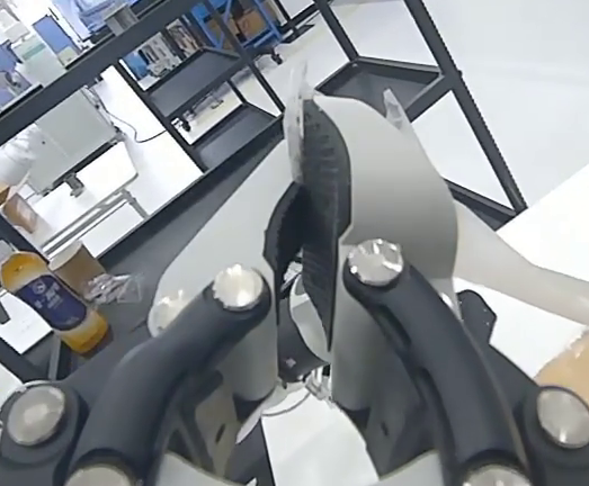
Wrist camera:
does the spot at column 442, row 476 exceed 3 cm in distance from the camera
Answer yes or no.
yes

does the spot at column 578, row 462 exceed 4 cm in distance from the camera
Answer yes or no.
yes

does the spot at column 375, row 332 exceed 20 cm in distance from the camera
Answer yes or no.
no

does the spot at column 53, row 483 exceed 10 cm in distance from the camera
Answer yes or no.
no

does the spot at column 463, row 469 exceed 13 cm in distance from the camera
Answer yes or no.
no

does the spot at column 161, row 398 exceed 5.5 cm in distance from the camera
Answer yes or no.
yes

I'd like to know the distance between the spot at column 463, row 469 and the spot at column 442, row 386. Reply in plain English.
The distance of the spot at column 463, row 469 from the spot at column 442, row 386 is about 1.0 cm.

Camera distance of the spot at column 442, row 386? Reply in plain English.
Looking through the camera, the spot at column 442, row 386 is about 7.7 cm away.

